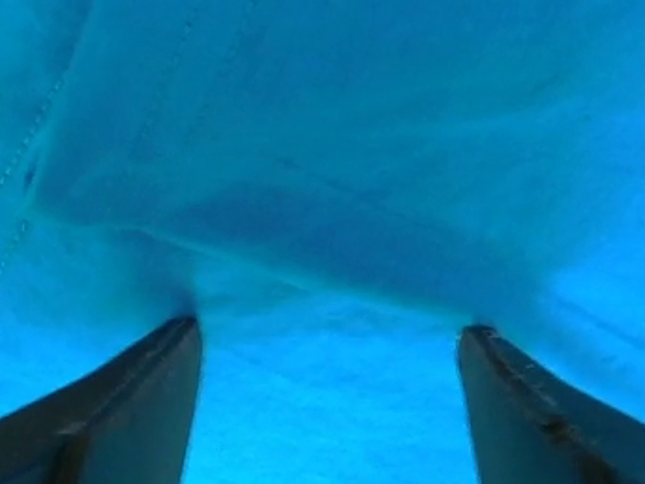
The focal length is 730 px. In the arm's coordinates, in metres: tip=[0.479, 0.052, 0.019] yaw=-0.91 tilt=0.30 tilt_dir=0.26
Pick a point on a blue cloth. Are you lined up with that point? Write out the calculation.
Blue cloth: pixel (349, 75)
Spot straight below the gripper: (328, 333)
Gap right in the picture ≈ 0.004 m
Gap up in the picture ≈ 0.055 m
Picture right, in the arm's axes = (cos(yaw), sin(yaw)) = (cos(-0.91), sin(-0.91)) = (0.614, -0.790)
Picture up, in the arm's axes = (-sin(yaw), cos(yaw)) = (0.790, 0.614)
Move = gap right × picture right + gap up × picture up = 0.004 × (0.614, -0.790) + 0.055 × (0.790, 0.614) = (0.046, 0.031) m
New position = tip + move = (0.479, 0.052) + (0.046, 0.031) = (0.525, 0.083) m
Length of the move = √(0.046² + 0.031²) = 0.055 m
Lined up (within 0.02 m)? 0.055 ≥ 0.02, so no
